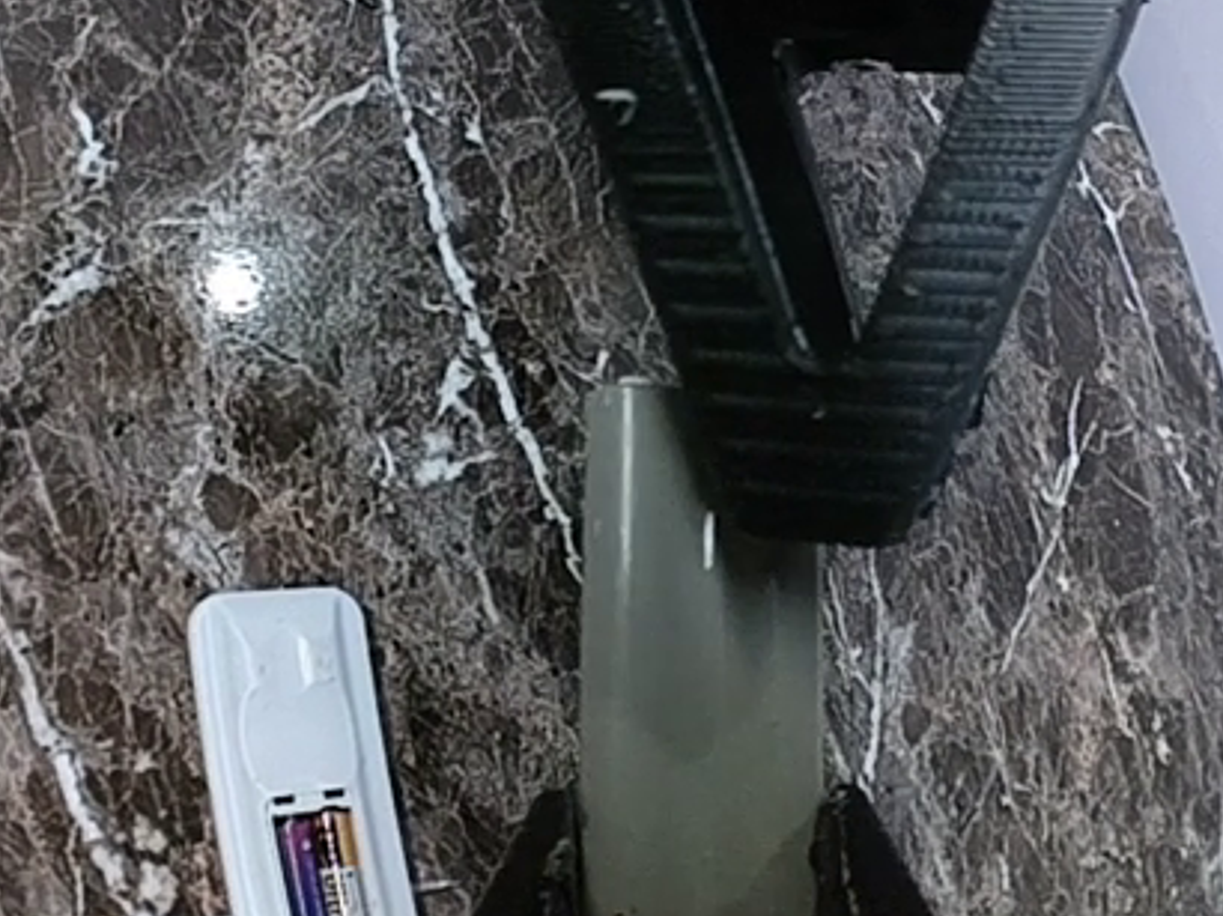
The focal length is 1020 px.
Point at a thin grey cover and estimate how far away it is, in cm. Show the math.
Pixel: (702, 744)
Edges: (580, 681), (821, 681)
Size in the image = 821 - 580 = 241 px
True size ~ 2.3 cm
Distance = focal length * true size / size in the image = 1020 * 2.3 / 241 = 9.7 cm
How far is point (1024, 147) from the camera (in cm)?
7.5
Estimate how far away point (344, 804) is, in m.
0.23
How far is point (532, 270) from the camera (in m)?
0.35
